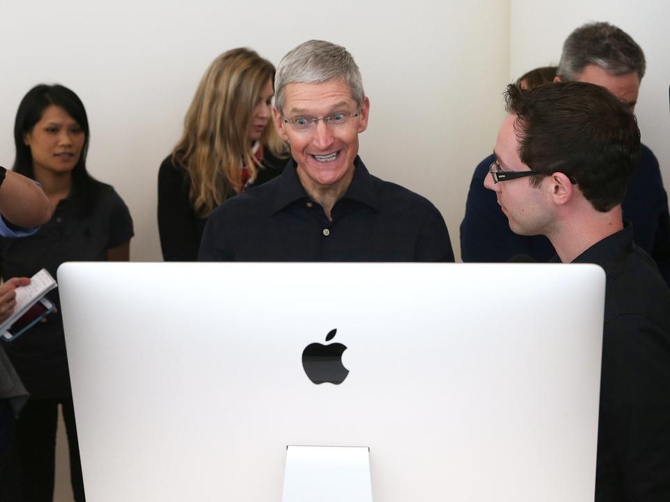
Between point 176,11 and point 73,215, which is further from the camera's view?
point 176,11

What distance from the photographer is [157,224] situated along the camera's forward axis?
3734 millimetres

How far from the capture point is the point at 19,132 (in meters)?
2.91

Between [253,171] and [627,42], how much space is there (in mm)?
1452

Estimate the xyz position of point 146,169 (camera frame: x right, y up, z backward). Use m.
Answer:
(-0.92, 0.39, -3.68)

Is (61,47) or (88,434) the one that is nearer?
(88,434)

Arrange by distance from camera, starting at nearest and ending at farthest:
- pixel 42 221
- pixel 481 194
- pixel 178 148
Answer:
pixel 42 221, pixel 481 194, pixel 178 148

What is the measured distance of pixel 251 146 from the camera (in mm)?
3150

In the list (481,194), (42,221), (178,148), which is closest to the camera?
(42,221)

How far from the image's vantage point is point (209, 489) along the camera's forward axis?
117 centimetres

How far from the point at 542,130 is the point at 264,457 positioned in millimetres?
884

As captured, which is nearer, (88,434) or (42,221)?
(88,434)

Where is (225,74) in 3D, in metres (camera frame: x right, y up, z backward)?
(-0.44, 0.72, -3.07)

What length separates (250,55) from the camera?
3096 millimetres

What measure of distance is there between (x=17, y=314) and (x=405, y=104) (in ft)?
7.63

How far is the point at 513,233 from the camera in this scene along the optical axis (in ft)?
8.23

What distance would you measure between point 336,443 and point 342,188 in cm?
101

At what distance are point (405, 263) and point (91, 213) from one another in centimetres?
211

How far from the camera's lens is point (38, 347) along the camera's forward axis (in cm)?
271

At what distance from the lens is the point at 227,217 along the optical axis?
2033 mm

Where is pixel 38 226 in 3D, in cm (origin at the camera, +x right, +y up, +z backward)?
(-71, 6, -182)

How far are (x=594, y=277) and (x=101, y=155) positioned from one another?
2985mm

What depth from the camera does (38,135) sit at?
291cm
